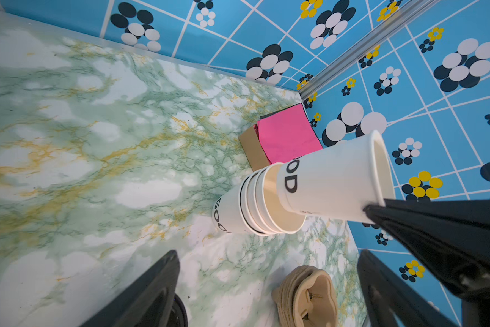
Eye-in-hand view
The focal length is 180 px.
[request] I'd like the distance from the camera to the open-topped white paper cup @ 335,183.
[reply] 166mm
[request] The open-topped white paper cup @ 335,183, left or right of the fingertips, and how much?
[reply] Right 62mm
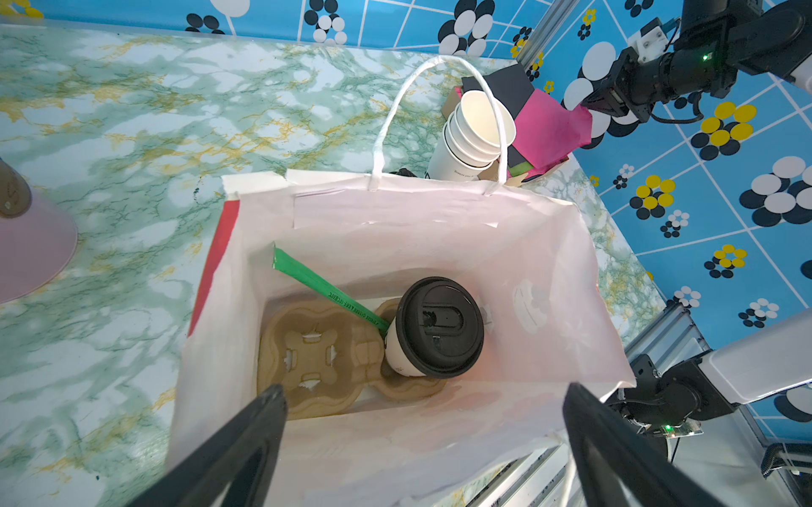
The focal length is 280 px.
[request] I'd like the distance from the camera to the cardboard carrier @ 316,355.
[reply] 327mm
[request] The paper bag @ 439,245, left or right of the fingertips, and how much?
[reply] Right 17mm
